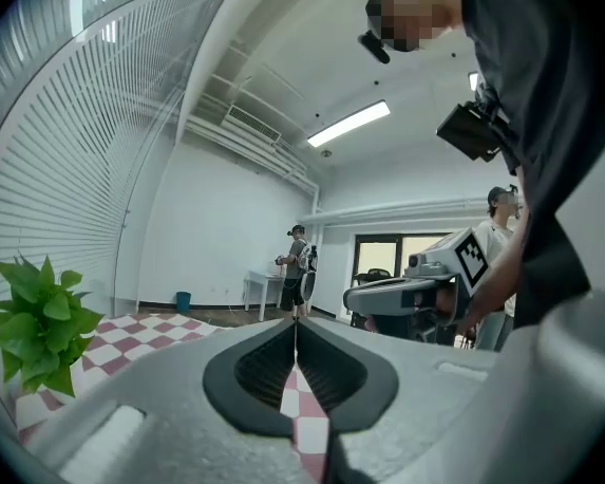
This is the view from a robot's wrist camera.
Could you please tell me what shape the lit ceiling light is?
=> The lit ceiling light is a long, narrow rectangle.
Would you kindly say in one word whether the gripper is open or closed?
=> Closed
Has the blue bin at pixel column 182, row 302 got more than 0.9 m of space between it and the camera? Yes or no?
=> Yes
What's the range from the camera to the white table at pixel column 264, row 282? [m]
=> 2.39 m
Could you estimate how far the spot at pixel column 164, row 333 is from the camera? [m]
=> 0.40 m
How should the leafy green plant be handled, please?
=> Move it gently and avoid squeezing or pulling its leaves, as they could tear.
